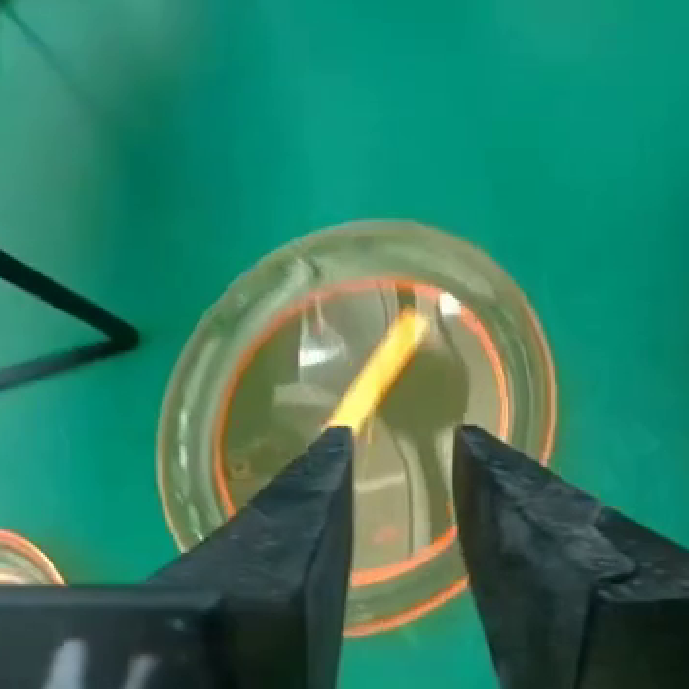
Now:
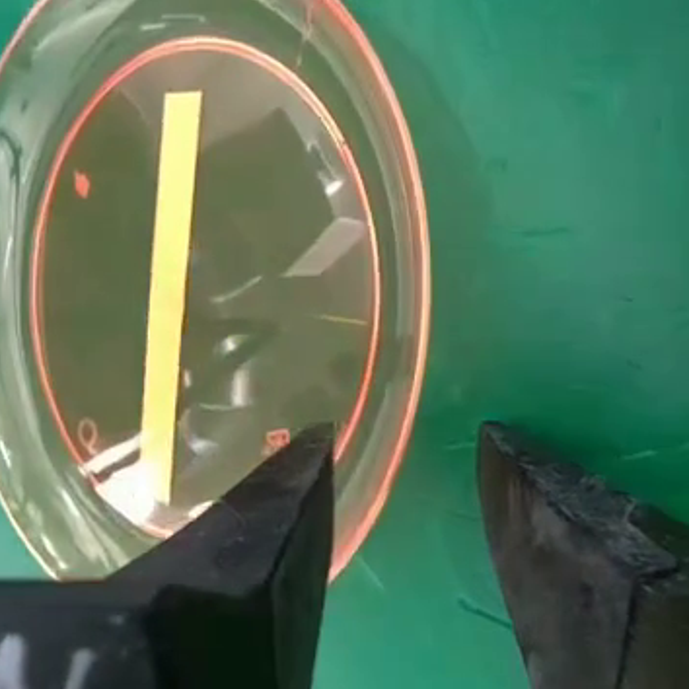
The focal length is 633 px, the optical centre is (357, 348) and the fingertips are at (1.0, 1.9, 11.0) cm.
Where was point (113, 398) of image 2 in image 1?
[273, 454]
